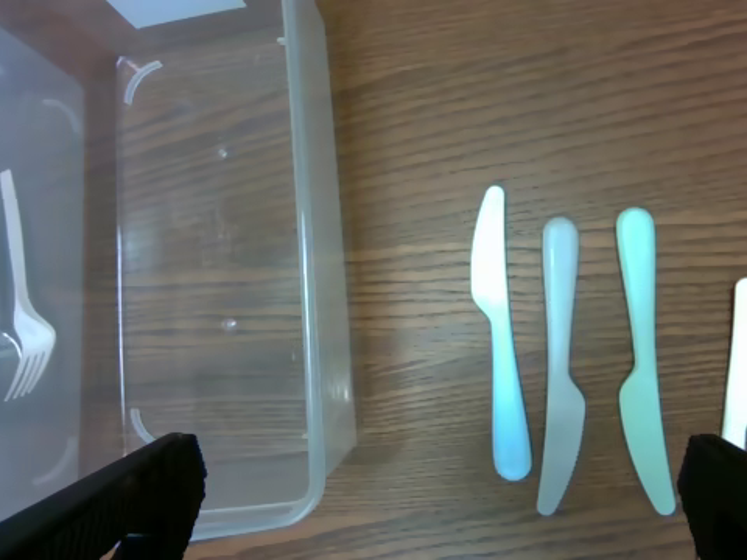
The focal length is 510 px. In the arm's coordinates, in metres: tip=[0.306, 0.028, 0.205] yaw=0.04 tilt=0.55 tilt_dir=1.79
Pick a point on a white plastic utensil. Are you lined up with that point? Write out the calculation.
White plastic utensil: pixel (561, 248)
Spot straight below the gripper: (474, 375)
Error right in the picture ≈ 0.052 m
Error up in the picture ≈ 0.077 m
Picture right, in the arm's axes = (cos(yaw), sin(yaw)) = (cos(0.04), sin(0.04)) = (0.999, 0.040)
Picture up, in the arm's axes = (-sin(yaw), cos(yaw)) = (-0.040, 0.999)
Move = error right × picture right + error up × picture up = 0.052 × (0.999, 0.040) + 0.077 × (-0.040, 0.999) = (0.049, 0.079) m
New position = tip + move = (0.306, 0.028) + (0.049, 0.079) = (0.355, 0.107) m
Length of the move = √(0.049² + 0.079²) = 0.093 m
Lined up (within 0.02 m)? 0.093 ≥ 0.02, so no
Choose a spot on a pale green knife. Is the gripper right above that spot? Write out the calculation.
Pale green knife: pixel (634, 231)
Spot straight below the gripper: (474, 375)
Error right in the picture ≈ 0.096 m
Error up in the picture ≈ 0.087 m
Picture right, in the arm's axes = (cos(yaw), sin(yaw)) = (cos(0.04), sin(0.04)) = (0.999, 0.040)
Picture up, in the arm's axes = (-sin(yaw), cos(yaw)) = (-0.040, 0.999)
Move = error right × picture right + error up × picture up = 0.096 × (0.999, 0.040) + 0.087 × (-0.040, 0.999) = (0.092, 0.091) m
New position = tip + move = (0.306, 0.028) + (0.092, 0.091) = (0.398, 0.119) m
Length of the move = √(0.092² + 0.091²) = 0.129 m
Lined up (within 0.02 m)? 0.129 ≥ 0.02, so no
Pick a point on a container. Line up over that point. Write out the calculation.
Container: pixel (143, 103)
Spot straight below the gripper: (474, 375)
Error right in the picture ≈ -0.239 m
Error up in the picture ≈ 0.189 m
Picture right, in the arm's axes = (cos(yaw), sin(yaw)) = (cos(0.04), sin(0.04)) = (0.999, 0.040)
Picture up, in the arm's axes = (-sin(yaw), cos(yaw)) = (-0.040, 0.999)
Move = error right × picture right + error up × picture up = -0.239 × (0.999, 0.040) + 0.189 × (-0.040, 0.999) = (-0.246, 0.179) m
New position = tip + move = (0.306, 0.028) + (-0.246, 0.179) = (0.060, 0.207) m
Length of the move = √((-0.246)² + 0.179²) = 0.304 m
Already lined up (within 0.02 m)? 0.304 ≥ 0.02, so no
